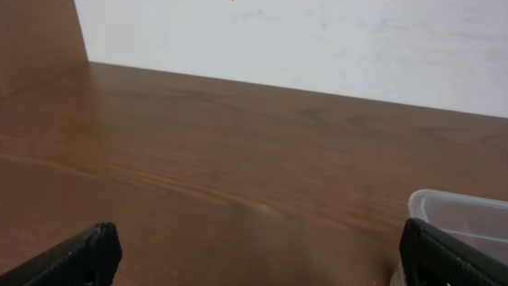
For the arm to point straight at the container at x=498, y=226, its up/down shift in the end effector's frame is 8.3 centimetres down.
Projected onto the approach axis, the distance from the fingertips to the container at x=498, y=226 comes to 8.9 centimetres.
